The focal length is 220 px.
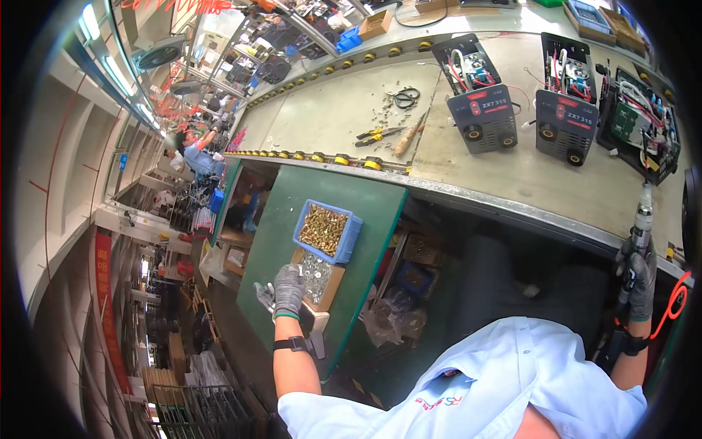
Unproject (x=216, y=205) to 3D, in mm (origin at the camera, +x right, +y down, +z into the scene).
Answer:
(-1028, -109, 1387)

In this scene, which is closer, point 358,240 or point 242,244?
point 358,240

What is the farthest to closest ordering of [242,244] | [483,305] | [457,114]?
[242,244] > [483,305] > [457,114]

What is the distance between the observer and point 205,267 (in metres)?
1.843

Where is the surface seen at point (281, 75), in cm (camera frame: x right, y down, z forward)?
(-58.4, -109.9, 137.0)

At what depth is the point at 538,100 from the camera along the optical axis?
0.230 m

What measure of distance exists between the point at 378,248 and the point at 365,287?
10.0 cm

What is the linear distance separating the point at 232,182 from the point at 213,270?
1.020 meters

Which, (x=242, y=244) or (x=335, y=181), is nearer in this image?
(x=335, y=181)

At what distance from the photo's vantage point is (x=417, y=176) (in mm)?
512

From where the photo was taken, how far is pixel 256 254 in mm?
867

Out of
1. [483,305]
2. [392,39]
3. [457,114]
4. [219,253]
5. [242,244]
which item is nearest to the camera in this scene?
[457,114]

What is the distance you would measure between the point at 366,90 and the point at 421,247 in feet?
2.620

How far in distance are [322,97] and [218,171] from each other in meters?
1.138

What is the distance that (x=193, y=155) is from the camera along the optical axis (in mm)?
1658

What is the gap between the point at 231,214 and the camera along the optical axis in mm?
1757

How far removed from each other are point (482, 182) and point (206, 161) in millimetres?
2545

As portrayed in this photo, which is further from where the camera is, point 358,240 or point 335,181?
point 335,181

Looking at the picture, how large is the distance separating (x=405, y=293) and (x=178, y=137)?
2465 mm

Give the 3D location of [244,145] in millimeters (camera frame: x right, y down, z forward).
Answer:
(-988, -641, 1677)

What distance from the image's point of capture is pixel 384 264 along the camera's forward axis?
1.288 metres

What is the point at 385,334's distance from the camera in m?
0.969

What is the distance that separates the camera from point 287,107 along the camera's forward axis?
1.323m
